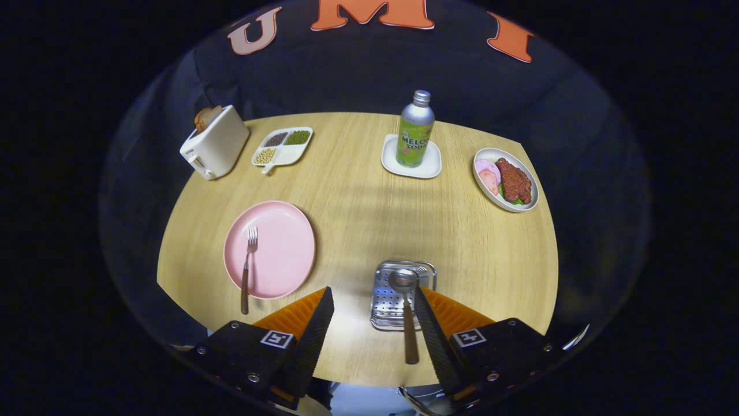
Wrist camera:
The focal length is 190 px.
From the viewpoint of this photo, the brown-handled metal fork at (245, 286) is 0.242 metres away.
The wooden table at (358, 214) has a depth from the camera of 0.350 metres.
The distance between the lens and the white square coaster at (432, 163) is 0.399 metres.
